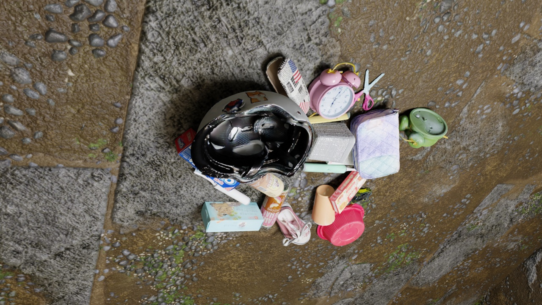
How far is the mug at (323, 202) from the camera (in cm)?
126.5
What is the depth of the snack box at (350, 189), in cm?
123.9
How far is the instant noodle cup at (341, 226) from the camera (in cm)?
140.9
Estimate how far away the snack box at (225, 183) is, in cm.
98.5
